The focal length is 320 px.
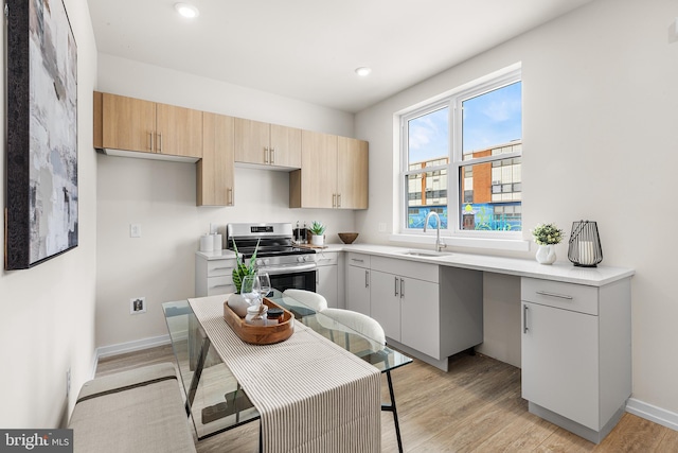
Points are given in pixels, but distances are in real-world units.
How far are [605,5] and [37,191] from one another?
3285mm

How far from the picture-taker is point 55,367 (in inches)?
51.0

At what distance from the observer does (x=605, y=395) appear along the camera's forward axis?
1826 millimetres

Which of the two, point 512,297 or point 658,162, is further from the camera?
point 512,297

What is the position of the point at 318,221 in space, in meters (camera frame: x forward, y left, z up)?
(4.21, 0.27, 0.07)

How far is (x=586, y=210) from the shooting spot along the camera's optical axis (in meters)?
2.30

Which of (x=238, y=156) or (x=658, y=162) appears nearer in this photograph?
(x=658, y=162)

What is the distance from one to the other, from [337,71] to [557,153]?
213 cm

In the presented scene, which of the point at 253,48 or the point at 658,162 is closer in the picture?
the point at 658,162

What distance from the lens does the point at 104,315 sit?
2.93 meters

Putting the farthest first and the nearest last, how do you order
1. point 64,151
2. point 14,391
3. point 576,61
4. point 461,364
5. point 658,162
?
point 461,364 → point 576,61 → point 658,162 → point 64,151 → point 14,391

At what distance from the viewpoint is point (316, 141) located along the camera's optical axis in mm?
3809

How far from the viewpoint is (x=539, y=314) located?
201 centimetres

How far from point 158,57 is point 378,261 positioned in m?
2.83

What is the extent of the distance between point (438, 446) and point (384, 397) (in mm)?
506

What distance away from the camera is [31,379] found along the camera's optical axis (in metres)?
0.98

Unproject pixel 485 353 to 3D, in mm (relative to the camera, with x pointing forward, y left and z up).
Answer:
(2969, -1351, -1171)

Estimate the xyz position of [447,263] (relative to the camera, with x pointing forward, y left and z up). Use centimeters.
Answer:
(256, -86, -29)

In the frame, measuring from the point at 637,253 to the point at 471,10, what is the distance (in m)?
1.98

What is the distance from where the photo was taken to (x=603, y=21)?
2.21 m

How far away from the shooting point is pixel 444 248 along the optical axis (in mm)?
3266

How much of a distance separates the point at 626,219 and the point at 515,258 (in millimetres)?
770

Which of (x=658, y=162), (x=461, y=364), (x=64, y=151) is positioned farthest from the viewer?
(x=461, y=364)
